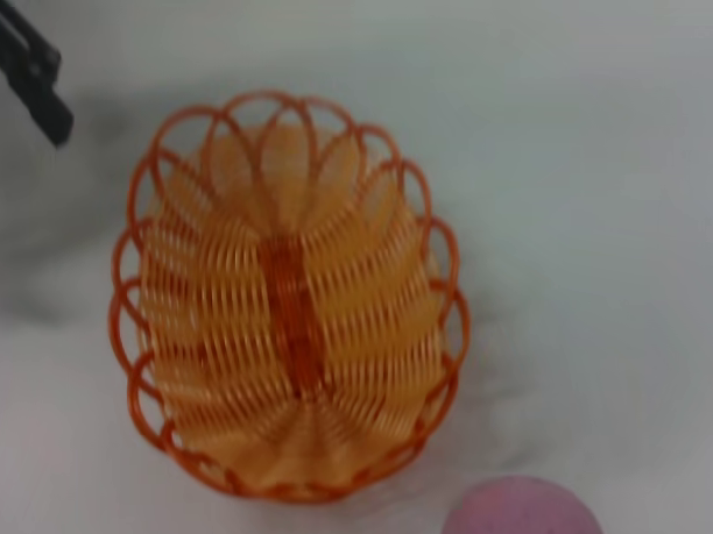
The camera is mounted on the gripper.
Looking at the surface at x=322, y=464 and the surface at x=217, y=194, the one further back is the surface at x=217, y=194.
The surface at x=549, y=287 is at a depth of 11.6 in.
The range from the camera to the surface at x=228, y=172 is 11.9 in.
